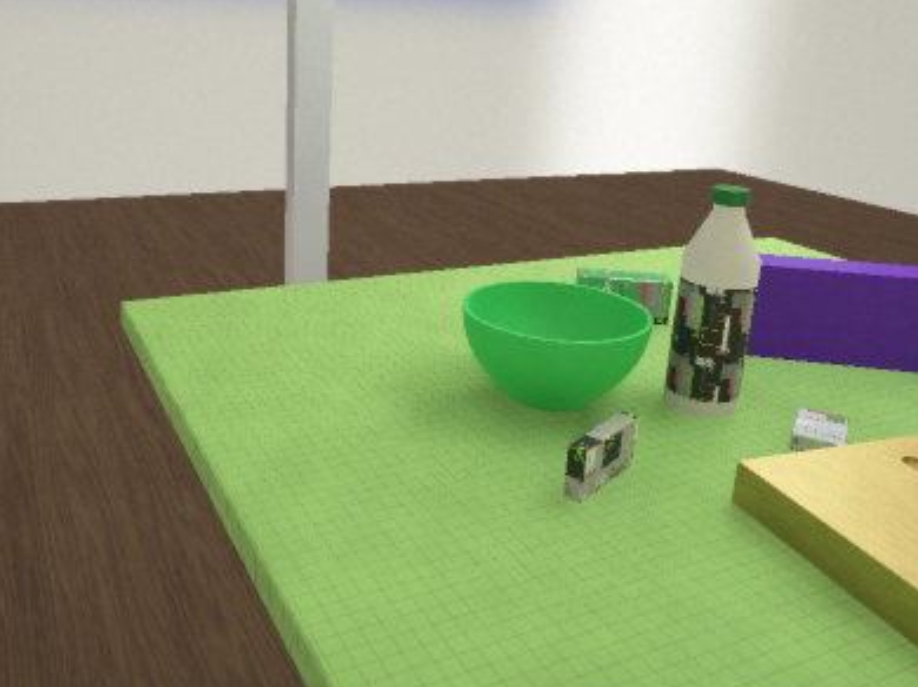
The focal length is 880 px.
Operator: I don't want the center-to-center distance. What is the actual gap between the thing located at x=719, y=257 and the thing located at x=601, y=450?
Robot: roughly 121 mm
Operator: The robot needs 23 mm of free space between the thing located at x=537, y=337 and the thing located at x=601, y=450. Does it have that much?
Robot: yes
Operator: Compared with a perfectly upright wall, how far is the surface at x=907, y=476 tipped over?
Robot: roughly 85 deg
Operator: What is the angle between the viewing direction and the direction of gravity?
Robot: roughly 69 deg
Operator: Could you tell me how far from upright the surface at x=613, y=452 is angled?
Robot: roughly 1 deg
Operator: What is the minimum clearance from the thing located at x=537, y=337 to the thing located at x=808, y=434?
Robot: roughly 133 mm
